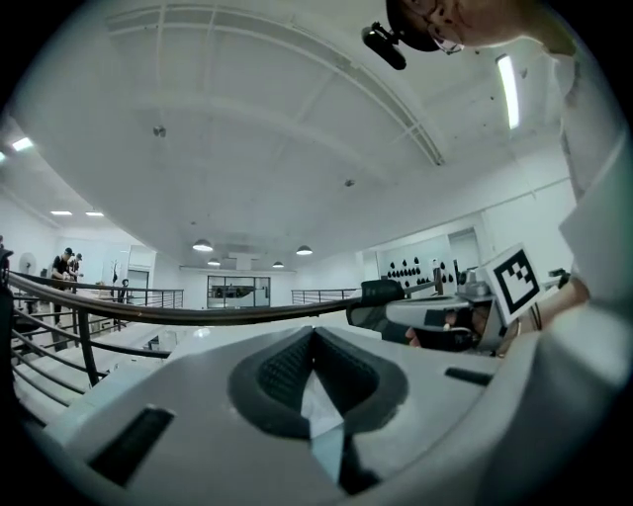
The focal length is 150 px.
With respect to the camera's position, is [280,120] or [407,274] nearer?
[280,120]

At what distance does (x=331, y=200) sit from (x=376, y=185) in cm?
138.8

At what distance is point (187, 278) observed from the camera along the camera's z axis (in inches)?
213.77

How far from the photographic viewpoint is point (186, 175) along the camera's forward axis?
100.01 inches

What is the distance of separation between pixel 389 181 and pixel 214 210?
5.140 metres

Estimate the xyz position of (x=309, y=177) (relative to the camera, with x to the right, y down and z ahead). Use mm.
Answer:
(-189, -1854, 3429)

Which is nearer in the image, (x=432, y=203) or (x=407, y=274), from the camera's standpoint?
(x=432, y=203)

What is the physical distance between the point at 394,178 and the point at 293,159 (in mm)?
2649

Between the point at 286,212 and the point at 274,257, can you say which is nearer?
the point at 286,212

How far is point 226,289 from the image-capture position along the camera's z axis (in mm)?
6157

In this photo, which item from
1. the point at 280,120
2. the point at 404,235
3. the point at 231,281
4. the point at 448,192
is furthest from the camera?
the point at 231,281

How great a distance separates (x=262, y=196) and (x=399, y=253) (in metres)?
5.228

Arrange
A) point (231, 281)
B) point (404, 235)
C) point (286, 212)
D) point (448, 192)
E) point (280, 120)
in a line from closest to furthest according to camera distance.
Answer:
point (280, 120) → point (448, 192) → point (404, 235) → point (286, 212) → point (231, 281)

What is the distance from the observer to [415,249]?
489.3 cm

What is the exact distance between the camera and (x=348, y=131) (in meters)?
2.269

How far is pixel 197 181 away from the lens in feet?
9.229

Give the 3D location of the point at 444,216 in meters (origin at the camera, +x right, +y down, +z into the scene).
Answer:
(2.929, -0.823, 2.761)

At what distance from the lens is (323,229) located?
6.020 m

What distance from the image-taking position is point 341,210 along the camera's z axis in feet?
16.751

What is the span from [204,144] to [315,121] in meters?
2.090

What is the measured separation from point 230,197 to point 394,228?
4594 millimetres

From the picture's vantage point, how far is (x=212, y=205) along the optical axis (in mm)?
3779

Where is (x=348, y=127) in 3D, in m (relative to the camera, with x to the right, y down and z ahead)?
(0.570, -2.241, 2.185)
